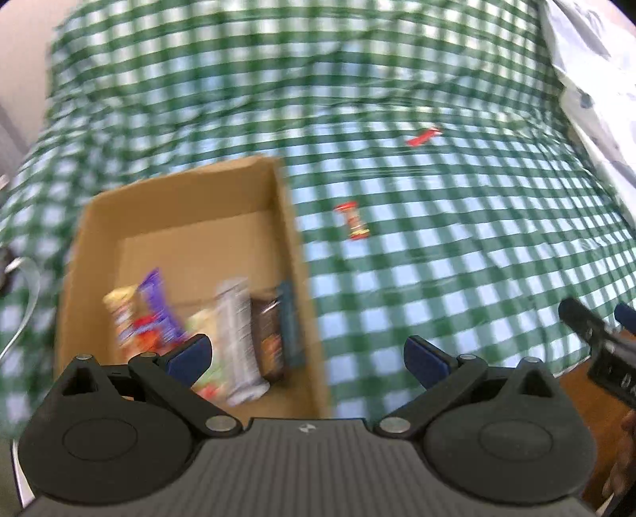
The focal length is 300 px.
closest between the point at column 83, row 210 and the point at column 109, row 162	the point at column 83, row 210
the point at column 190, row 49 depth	436 millimetres
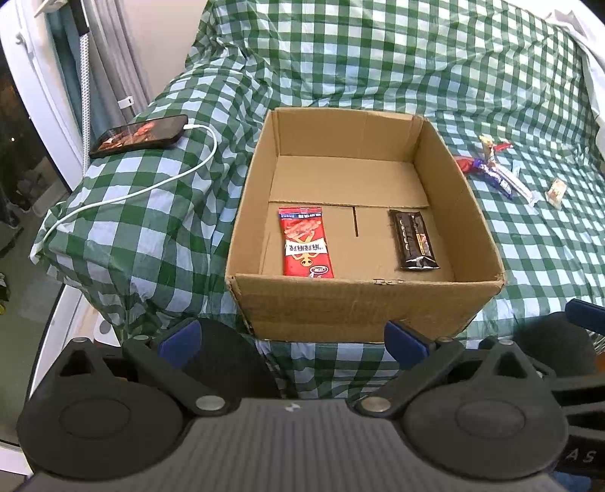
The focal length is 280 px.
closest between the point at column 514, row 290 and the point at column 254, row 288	the point at column 254, row 288
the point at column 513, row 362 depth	68 millimetres
